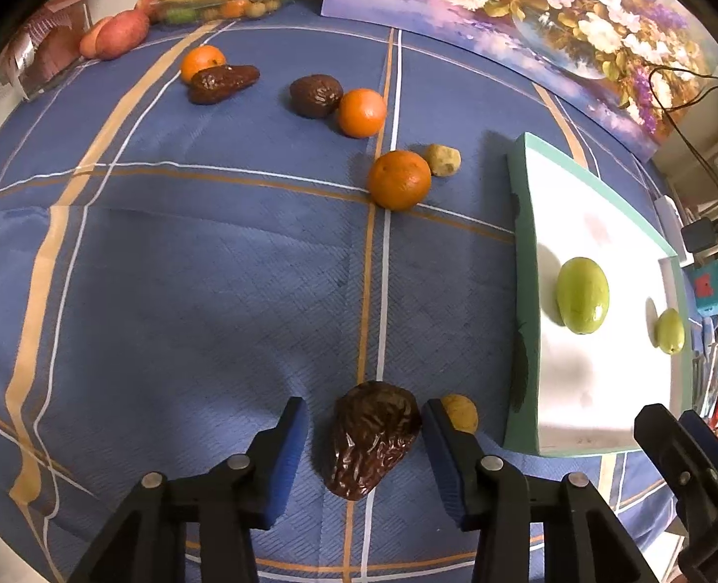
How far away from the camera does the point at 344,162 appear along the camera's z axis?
0.179 m

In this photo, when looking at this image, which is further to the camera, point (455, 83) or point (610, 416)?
point (455, 83)

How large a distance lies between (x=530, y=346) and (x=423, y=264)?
0.245ft

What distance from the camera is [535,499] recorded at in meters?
0.056

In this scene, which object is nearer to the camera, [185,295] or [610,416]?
[185,295]

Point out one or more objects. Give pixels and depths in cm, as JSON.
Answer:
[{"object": "dark brown wrinkled fruit", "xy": [371, 441], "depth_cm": 10.8}, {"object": "small yellow fruit", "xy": [459, 414], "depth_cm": 12.6}, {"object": "yellowish fruit", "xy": [444, 160], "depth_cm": 17.5}]

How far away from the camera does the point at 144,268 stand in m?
0.136

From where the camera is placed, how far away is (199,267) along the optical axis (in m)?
0.143

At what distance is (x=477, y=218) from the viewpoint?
0.609 feet

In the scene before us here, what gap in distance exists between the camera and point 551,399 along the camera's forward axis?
0.156m

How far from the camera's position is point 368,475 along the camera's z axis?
107 millimetres

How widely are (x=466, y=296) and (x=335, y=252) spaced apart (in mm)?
78

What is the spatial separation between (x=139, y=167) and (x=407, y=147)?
0.186 meters

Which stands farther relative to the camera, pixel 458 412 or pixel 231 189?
pixel 231 189

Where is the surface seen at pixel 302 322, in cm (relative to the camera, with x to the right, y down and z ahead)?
(-2.8, 1.5, 14.5)

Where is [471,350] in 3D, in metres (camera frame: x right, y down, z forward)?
(0.062, 0.032, 0.157)

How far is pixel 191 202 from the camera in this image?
15.3cm

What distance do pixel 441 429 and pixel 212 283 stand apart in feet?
0.411
